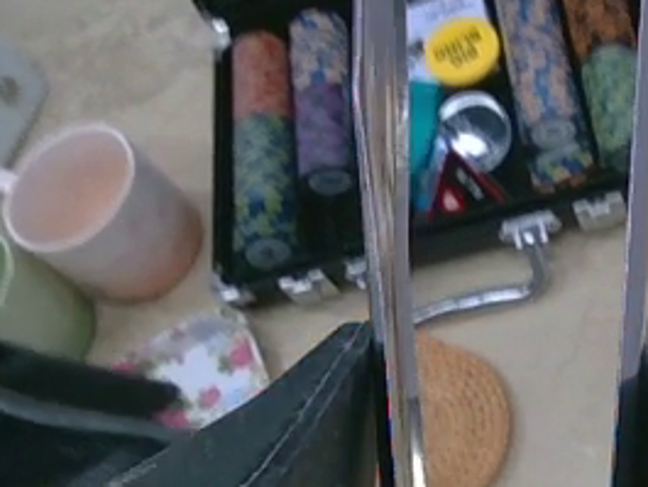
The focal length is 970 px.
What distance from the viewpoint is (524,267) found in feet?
1.850

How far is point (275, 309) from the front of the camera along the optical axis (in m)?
0.623

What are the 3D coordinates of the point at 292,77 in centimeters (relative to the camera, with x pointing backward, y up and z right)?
(-65.7, 11.1, -1.9)

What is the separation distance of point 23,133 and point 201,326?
10.18 inches

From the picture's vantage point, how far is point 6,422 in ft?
1.099

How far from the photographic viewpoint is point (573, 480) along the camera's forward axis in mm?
497

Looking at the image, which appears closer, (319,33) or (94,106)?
(319,33)

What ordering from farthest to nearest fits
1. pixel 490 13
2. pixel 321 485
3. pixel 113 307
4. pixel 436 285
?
pixel 113 307, pixel 490 13, pixel 436 285, pixel 321 485

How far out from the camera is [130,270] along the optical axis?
2.075 ft

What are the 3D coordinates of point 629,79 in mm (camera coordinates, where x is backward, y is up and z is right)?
(-540, 96, 177)

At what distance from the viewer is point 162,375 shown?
24.95 inches

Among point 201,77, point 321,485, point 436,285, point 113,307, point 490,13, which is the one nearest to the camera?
point 321,485

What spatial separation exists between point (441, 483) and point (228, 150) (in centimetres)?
26.6

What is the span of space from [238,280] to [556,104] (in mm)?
217

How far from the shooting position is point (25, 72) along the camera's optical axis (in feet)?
2.591

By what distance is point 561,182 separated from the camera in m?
0.538

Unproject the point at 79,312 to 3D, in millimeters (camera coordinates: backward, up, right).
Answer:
(-661, -44, -153)

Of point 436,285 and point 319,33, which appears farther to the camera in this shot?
point 319,33

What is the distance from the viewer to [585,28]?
571 mm

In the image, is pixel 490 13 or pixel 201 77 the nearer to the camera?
pixel 490 13

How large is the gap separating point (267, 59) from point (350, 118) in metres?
0.079

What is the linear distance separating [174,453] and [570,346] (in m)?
0.460

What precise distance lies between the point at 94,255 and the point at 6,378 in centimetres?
19.6
